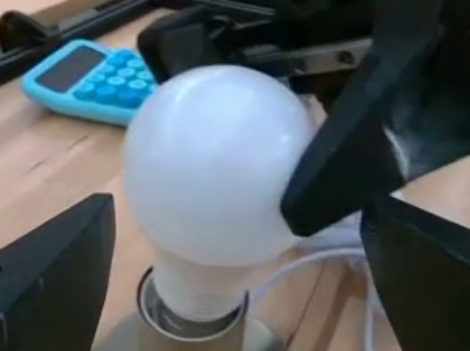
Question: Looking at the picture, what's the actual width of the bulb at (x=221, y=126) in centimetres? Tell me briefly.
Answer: I'd estimate 3.9 cm.

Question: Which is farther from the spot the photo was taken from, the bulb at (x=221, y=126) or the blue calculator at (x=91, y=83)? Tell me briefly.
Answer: Farther: the blue calculator

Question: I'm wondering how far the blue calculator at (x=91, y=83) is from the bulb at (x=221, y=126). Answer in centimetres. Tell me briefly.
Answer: I'd say 32.6 cm.

